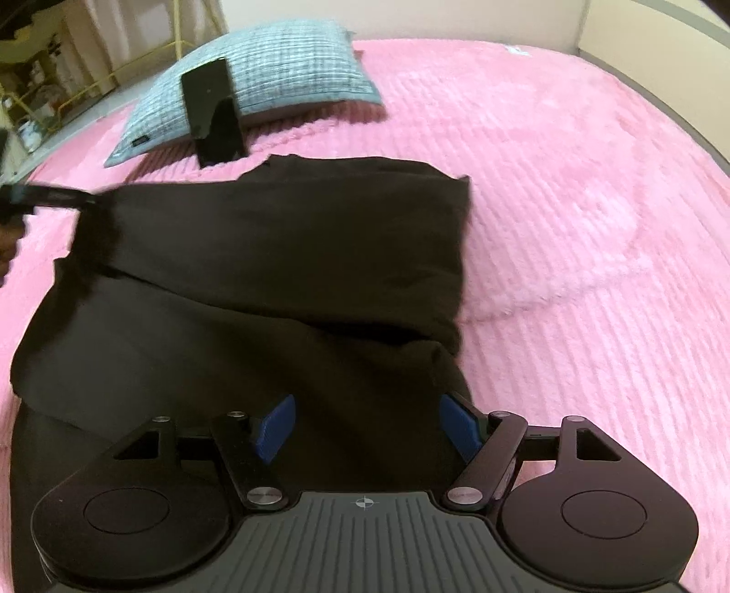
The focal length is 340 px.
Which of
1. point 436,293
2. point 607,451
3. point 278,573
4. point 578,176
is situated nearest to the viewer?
point 278,573

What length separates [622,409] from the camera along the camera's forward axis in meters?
0.18

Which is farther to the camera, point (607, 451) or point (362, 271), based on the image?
point (362, 271)

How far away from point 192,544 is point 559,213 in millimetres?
360

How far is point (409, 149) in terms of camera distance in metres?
0.36

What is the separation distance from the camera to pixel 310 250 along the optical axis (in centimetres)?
25.5

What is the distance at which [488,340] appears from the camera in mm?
225

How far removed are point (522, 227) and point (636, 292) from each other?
0.12 metres

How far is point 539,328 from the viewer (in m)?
0.23

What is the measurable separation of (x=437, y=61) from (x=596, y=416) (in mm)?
708

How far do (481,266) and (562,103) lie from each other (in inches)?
18.06

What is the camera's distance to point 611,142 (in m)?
0.37

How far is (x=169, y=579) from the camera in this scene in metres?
0.03

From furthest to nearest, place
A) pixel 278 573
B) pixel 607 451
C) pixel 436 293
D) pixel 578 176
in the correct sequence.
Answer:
1. pixel 578 176
2. pixel 436 293
3. pixel 607 451
4. pixel 278 573

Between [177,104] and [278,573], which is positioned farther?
[177,104]

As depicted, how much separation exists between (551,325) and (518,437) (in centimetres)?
17.9

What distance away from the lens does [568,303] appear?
23.4cm

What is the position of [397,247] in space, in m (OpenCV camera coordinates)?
(0.027, -0.050, 0.249)

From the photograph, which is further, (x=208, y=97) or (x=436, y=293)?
(x=208, y=97)

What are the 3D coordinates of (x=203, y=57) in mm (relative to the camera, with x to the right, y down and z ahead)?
(-234, -387, 365)

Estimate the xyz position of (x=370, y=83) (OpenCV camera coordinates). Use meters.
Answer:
(0.013, -0.312, 0.386)

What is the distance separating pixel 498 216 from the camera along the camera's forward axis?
0.29 meters

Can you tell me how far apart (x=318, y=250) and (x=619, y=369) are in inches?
9.66
